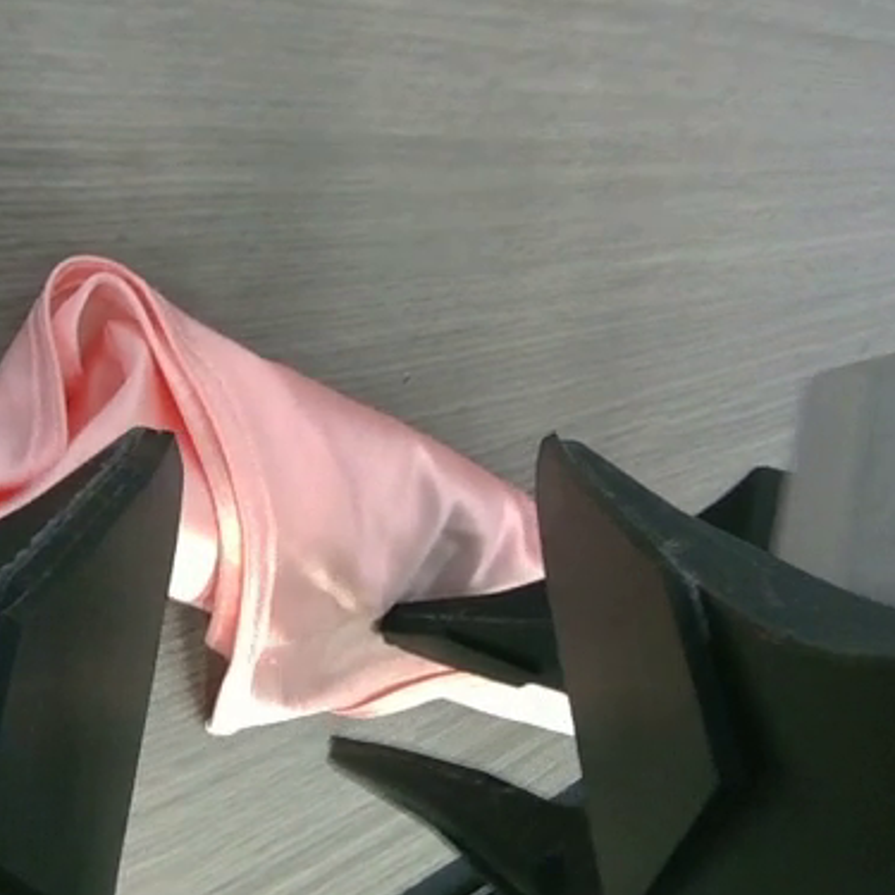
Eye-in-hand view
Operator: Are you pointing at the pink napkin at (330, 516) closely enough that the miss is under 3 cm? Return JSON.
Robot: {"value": false}
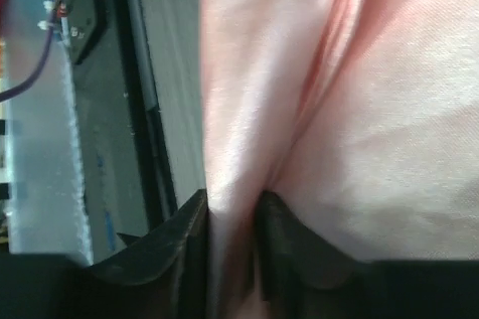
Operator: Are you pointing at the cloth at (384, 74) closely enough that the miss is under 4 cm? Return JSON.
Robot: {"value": false}
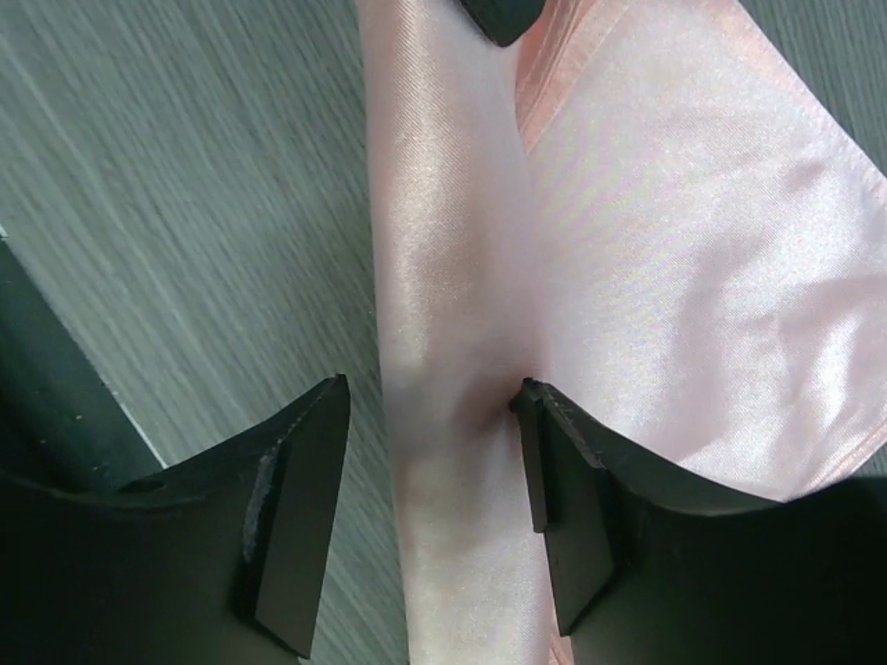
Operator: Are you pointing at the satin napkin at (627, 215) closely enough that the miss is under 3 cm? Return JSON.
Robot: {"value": false}
